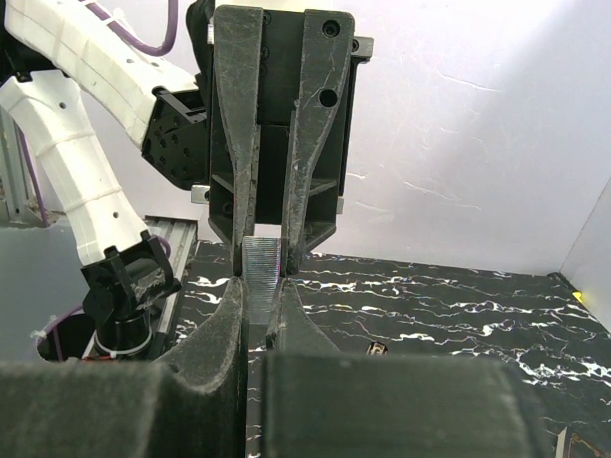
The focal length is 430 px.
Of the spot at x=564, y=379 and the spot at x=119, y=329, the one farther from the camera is the spot at x=564, y=379.
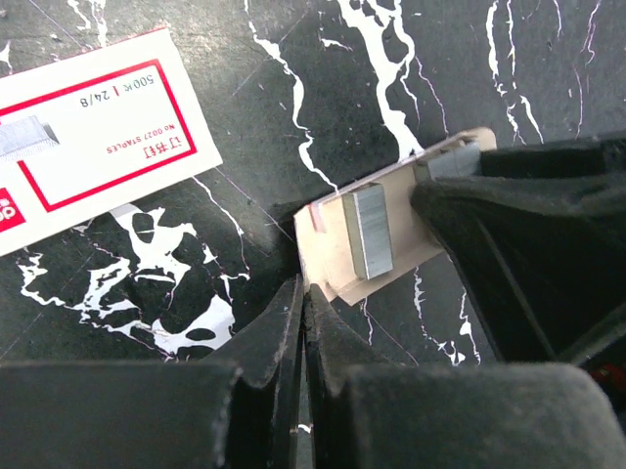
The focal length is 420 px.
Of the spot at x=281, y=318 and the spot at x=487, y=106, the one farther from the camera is the spot at x=487, y=106.
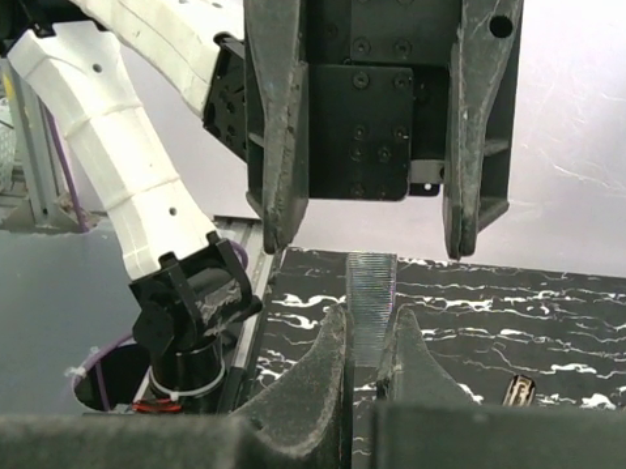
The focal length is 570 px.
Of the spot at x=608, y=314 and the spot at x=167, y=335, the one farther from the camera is the spot at x=608, y=314.
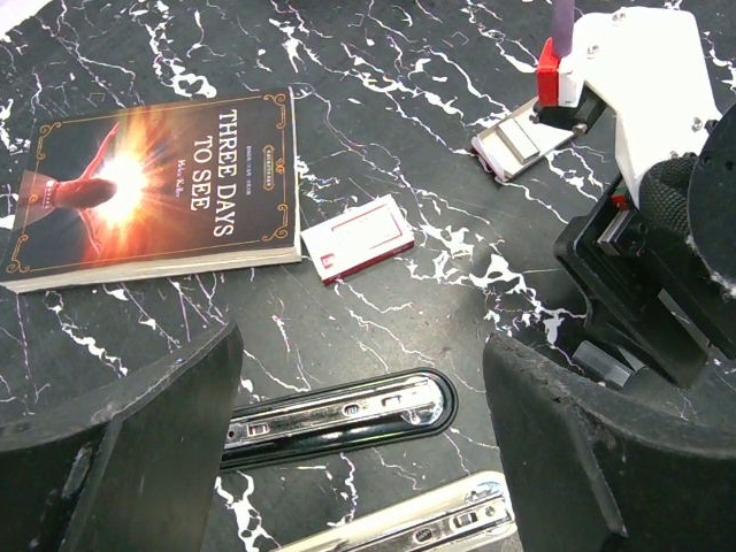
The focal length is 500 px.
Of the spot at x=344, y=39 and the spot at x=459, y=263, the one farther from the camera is the spot at x=344, y=39.
